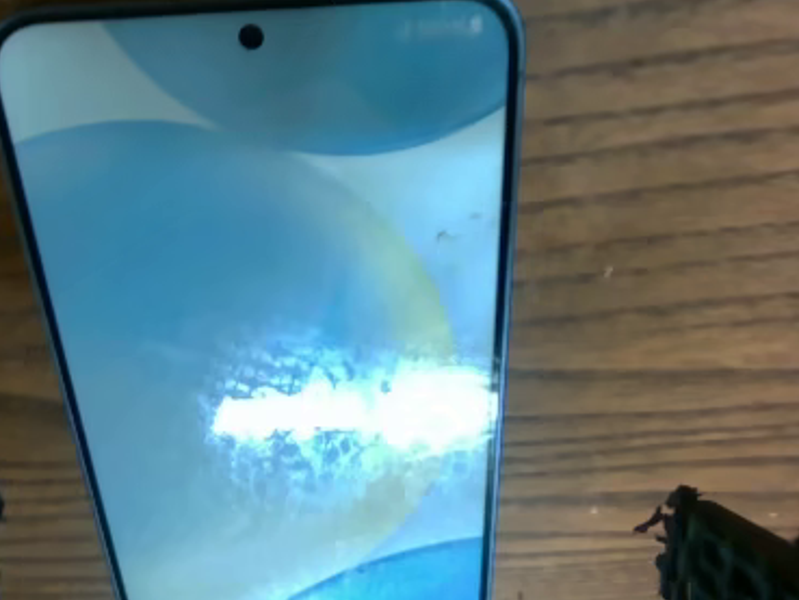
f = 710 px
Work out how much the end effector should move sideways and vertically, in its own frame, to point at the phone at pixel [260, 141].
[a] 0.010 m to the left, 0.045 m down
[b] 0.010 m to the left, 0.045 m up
b
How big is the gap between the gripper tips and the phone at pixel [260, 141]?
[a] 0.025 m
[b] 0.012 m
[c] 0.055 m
c
